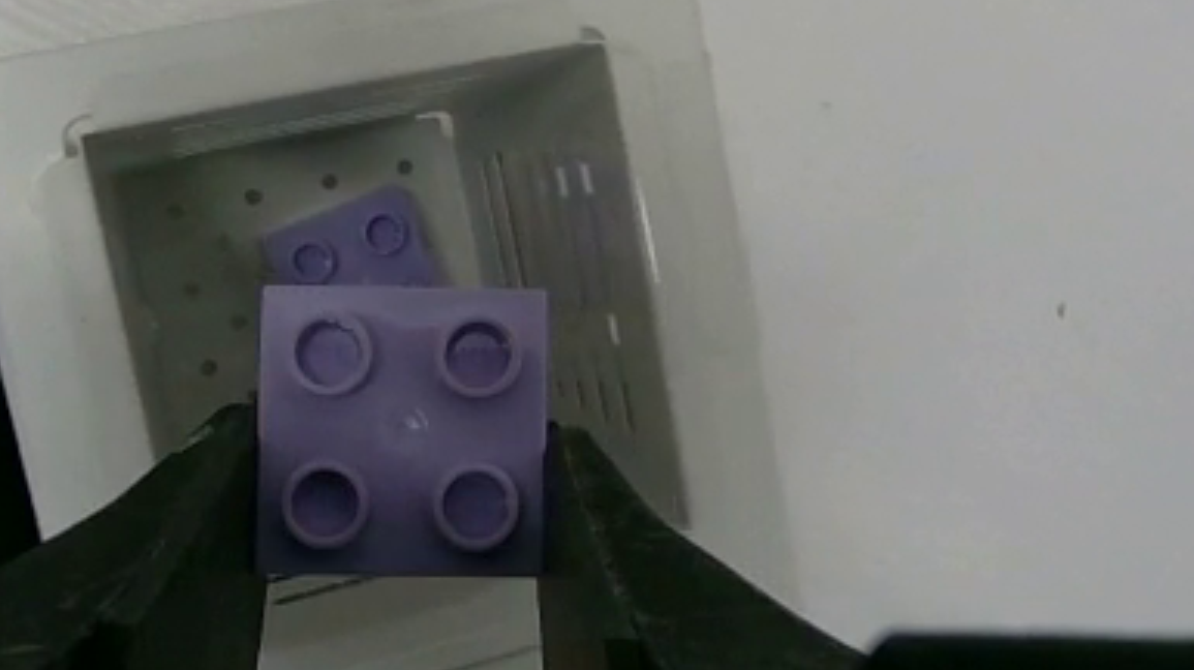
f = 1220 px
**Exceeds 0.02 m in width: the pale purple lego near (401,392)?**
Yes.

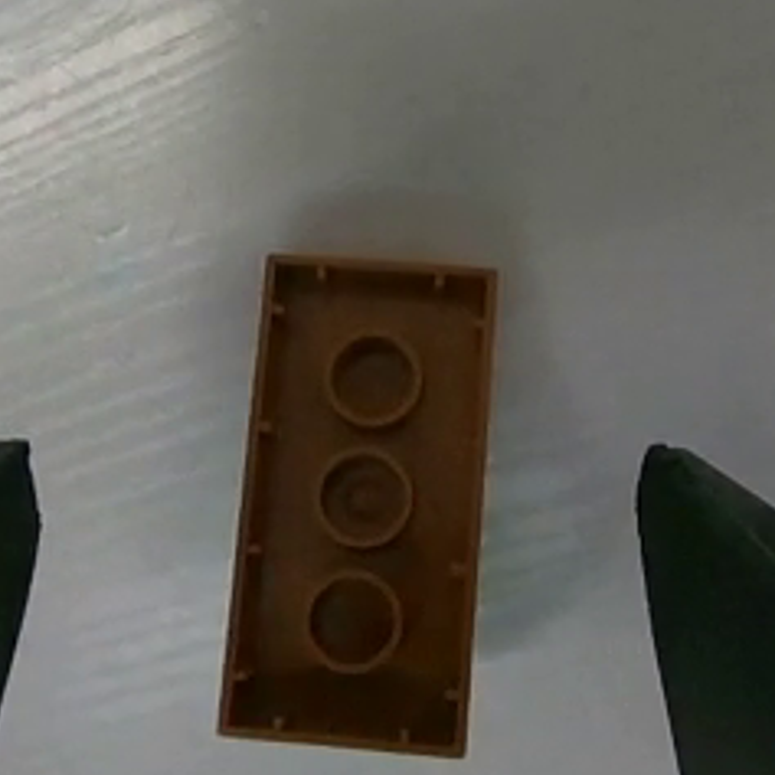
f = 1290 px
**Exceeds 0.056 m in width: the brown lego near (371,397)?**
No.

